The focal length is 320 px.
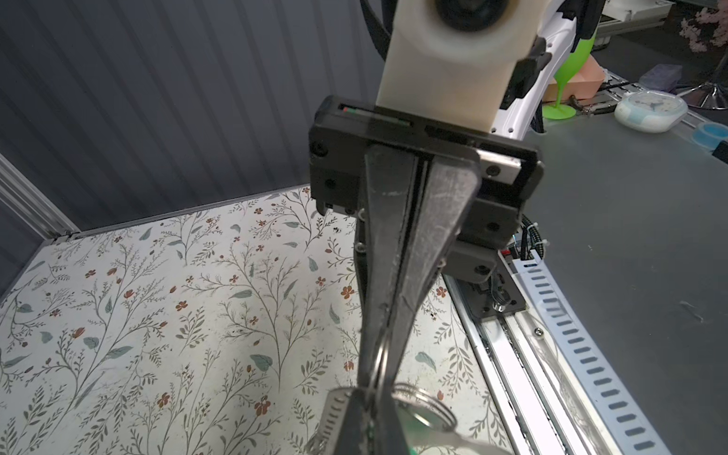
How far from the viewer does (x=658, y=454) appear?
0.932 ft

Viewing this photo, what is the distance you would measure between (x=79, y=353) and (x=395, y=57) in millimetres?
564

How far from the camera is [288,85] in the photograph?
572 millimetres

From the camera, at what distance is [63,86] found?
52.2 cm

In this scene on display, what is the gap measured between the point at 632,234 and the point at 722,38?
2666 mm

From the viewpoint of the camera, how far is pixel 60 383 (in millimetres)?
419

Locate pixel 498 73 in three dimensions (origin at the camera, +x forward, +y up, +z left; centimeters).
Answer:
(11.9, 5.4, -5.1)

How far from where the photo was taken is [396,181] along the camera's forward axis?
12.1cm

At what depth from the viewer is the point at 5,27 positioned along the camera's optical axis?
0.463 m

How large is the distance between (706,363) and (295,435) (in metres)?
0.435

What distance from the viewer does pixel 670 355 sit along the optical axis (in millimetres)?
335

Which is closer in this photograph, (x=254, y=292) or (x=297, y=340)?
(x=297, y=340)

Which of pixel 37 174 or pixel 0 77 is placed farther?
pixel 37 174

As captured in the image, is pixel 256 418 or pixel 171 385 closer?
pixel 256 418

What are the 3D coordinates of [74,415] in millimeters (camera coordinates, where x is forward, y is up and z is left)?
(386, -212, 348)

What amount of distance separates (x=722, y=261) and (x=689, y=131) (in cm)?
30.4

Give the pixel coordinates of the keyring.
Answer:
[425,404]

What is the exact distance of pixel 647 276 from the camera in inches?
15.68
